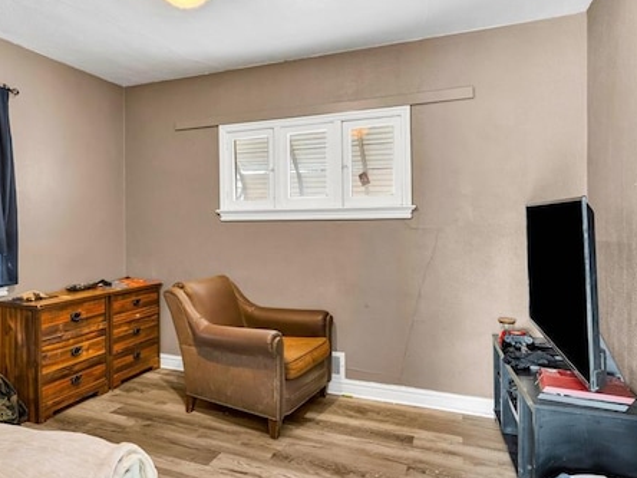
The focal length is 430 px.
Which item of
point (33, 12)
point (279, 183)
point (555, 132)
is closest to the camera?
point (33, 12)

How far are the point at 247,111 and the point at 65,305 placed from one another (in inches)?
79.5

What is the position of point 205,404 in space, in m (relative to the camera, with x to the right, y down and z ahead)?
(-0.82, 1.17, 3.10)

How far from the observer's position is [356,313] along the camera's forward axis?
3.33m

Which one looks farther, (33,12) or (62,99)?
(62,99)

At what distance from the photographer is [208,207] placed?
3.67 meters

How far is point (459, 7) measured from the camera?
2704mm

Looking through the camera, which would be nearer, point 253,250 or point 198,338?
point 198,338

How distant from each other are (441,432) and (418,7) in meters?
2.59

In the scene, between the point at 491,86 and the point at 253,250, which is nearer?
the point at 491,86

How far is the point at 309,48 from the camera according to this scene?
320 centimetres

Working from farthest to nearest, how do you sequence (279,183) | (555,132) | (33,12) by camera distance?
(279,183)
(555,132)
(33,12)

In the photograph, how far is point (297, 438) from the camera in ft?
8.73

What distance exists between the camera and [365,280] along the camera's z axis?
3305 millimetres

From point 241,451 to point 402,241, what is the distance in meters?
1.73

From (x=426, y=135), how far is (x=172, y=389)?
269 centimetres

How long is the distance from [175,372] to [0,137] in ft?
7.59

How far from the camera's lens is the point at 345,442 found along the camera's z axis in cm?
265

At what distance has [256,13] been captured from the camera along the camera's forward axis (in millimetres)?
2609

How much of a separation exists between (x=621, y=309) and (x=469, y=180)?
1.17 metres

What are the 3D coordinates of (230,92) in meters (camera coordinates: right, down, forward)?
(-0.76, -1.25, 3.57)

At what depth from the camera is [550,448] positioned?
1.88m

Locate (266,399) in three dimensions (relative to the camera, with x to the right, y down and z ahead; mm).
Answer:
(-328, 963, 2652)
